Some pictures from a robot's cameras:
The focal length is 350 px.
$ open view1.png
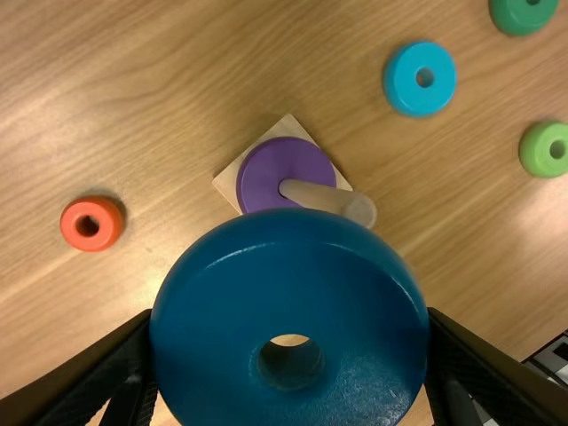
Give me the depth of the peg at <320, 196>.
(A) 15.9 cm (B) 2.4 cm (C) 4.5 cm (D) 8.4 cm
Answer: A
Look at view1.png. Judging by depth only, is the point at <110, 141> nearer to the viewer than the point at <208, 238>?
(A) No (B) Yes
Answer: A
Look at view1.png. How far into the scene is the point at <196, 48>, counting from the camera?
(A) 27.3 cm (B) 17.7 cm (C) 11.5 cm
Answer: A
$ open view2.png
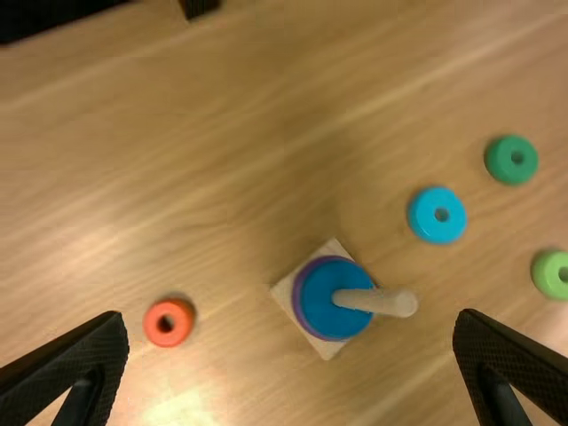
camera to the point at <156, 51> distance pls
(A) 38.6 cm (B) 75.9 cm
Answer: A
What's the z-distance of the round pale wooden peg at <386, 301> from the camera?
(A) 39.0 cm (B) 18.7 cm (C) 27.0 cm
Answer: B
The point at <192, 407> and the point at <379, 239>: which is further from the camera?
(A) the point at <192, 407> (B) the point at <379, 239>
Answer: B
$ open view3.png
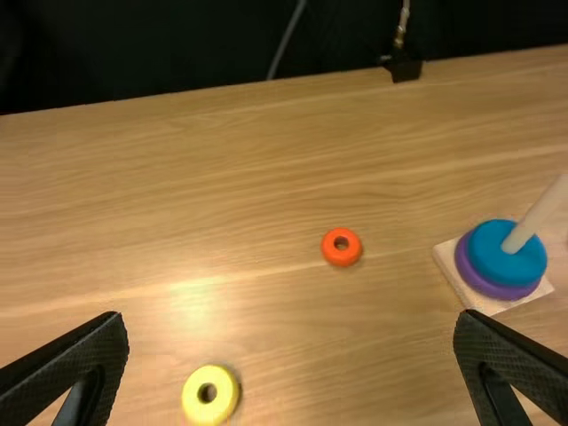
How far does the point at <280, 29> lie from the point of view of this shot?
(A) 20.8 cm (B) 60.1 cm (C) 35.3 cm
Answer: B
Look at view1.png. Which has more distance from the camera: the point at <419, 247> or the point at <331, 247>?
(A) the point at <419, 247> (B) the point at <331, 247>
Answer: A
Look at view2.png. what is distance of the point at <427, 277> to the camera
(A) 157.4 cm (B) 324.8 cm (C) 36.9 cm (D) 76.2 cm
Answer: C
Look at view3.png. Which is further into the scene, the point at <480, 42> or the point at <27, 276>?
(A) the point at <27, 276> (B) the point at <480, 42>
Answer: B
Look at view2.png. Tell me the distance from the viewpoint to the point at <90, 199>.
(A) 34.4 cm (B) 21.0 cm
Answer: A
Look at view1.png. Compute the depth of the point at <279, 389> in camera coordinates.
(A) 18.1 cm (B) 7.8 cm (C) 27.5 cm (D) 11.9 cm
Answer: B
